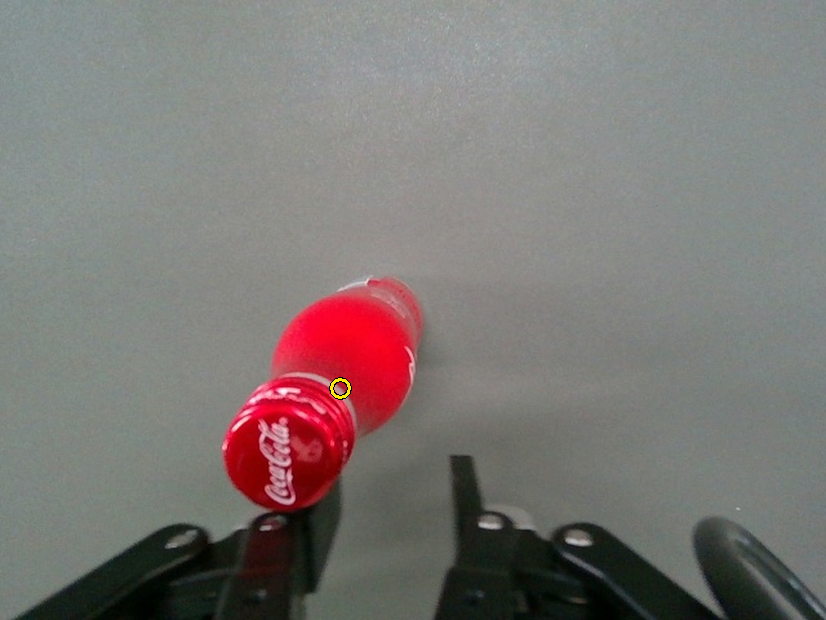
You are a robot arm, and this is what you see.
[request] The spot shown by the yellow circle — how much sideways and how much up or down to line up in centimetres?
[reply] 1.1 centimetres to the left; 3.6 centimetres up
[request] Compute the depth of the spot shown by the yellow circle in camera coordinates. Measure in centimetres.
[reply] 12.9 centimetres
